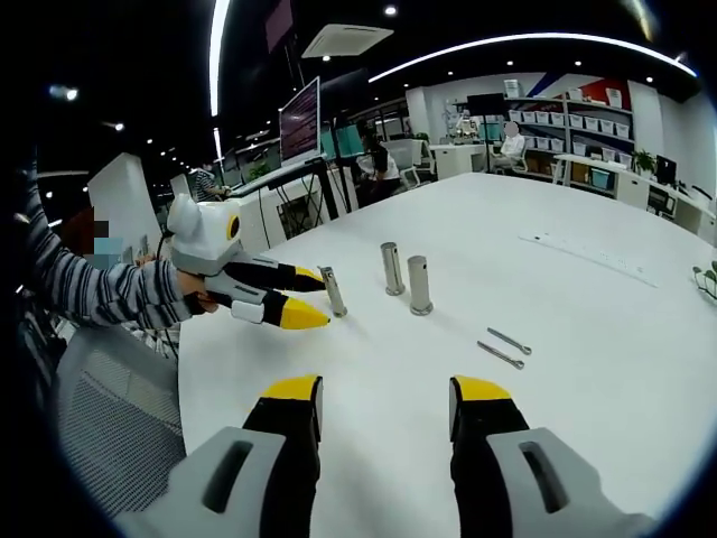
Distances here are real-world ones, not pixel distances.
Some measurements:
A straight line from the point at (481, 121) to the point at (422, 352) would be 4475 millimetres long.
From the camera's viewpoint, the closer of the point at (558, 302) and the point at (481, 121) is the point at (558, 302).
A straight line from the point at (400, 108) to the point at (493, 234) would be 6385 millimetres long.
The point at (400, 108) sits 5105 millimetres from the camera.
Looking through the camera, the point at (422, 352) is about 213 millimetres away.
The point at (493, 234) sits 395 millimetres from the camera.
